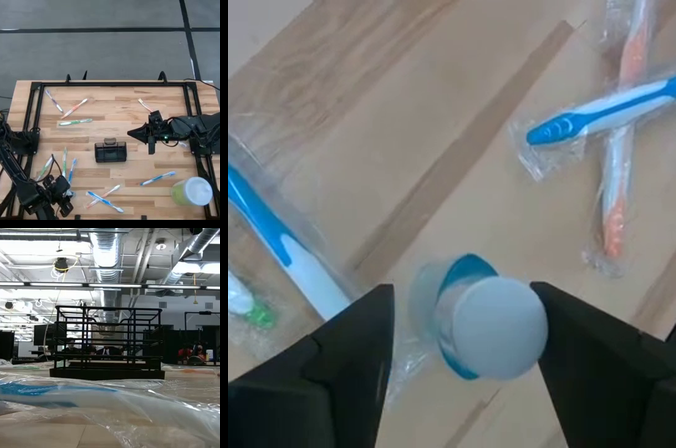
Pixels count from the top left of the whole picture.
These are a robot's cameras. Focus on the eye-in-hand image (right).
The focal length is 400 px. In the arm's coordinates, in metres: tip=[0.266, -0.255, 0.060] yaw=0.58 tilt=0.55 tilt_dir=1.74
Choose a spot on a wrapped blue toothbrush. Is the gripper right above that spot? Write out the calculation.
Wrapped blue toothbrush: at (263, 222)
Where the gripper would land: (466, 298)
Gap right in the image ≈ -0.063 m
Gap up in the image ≈ 0.029 m
Image right, in the arm's axes = (cos(yaw), sin(yaw)) = (cos(0.58), sin(0.58)) = (0.836, 0.548)
Image up, in the arm's axes = (-sin(yaw), cos(yaw)) = (-0.548, 0.836)
Move = gap right * image right + gap up * image up = -0.063 * (0.836, 0.548) + 0.029 * (-0.548, 0.836) = (-0.069, -0.010) m
Target = tip + move = (0.266, -0.255) + (-0.069, -0.010) = (0.197, -0.265) m
Distance to move = sqrt((-0.069)^2 + (-0.010)^2) = 0.070 m
Lined up (within 0.02 m)? 0.070 >= 0.02, so no
